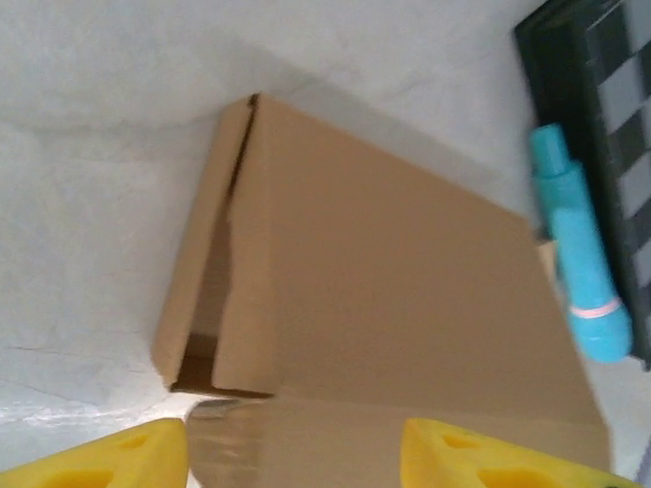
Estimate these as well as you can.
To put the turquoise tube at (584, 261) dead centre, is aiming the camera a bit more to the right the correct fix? yes
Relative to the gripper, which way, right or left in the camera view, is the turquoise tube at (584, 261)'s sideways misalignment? right
